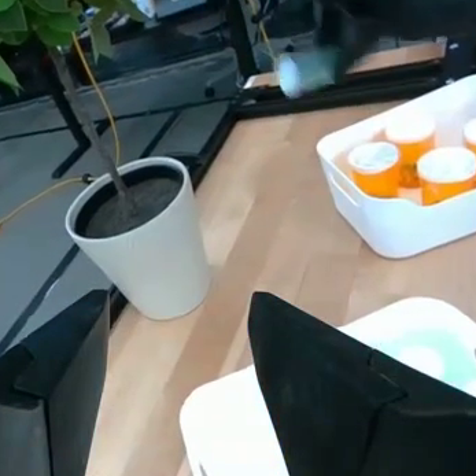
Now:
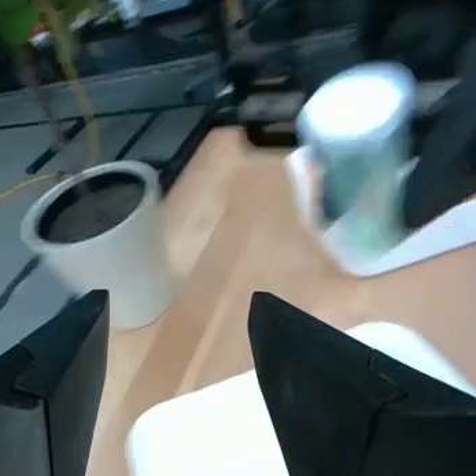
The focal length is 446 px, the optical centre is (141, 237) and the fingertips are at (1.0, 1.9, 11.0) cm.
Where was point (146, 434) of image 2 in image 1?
[191, 414]
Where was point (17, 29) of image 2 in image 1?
[58, 33]
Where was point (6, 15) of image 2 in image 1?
[46, 21]
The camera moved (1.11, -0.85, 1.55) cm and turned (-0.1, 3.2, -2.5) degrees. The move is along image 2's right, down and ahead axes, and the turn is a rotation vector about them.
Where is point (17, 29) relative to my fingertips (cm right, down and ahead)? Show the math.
Match in image 1: (58, 33)
Lens distortion: small
Corrected for the turn = (58, 33) rotated by (0.1, -3.2, 2.5) degrees = (41, 26)
Shift in x = 41 - 17 = 24 px
Pixels from centre = 41 - 141 = -100 px
Depth = (focal length * move right - pixels from centre * move ahead) / shift = (446 * 1.11 - (-100) * 1.55) / 24 = (495.06 - (-155)) / 24 = 650.06 / 24 = 27.1 cm
Right of the camera ≈ -7.6 cm
Down from the camera ≈ -12.8 cm
From the fingertips = (right, down, depth) - fingertips = (-7.6, -12.8, 27.1) - (1.0, 1.9, 11.0) = (-8.6, -14.7, 16.1) cm
Between the fingers? no
